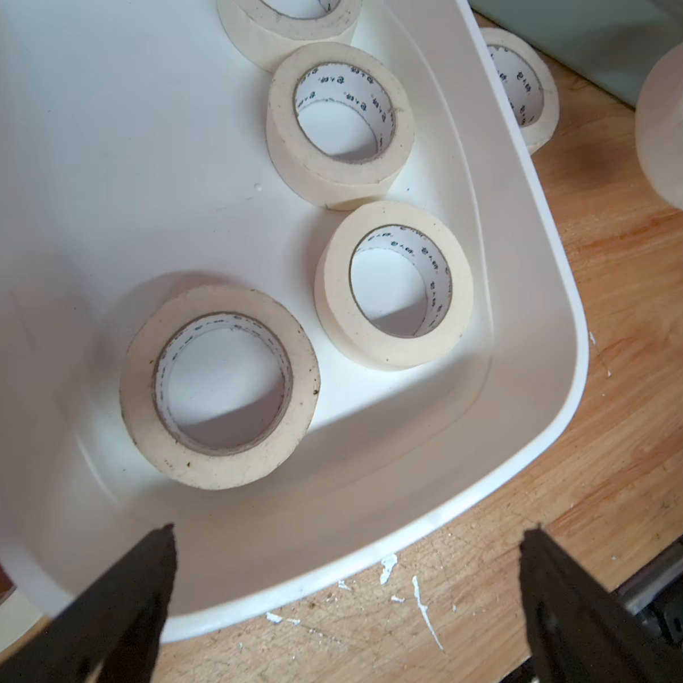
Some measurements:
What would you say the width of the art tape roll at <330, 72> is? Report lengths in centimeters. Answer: 11.4 centimeters
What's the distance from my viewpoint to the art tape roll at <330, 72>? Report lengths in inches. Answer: 11.8 inches
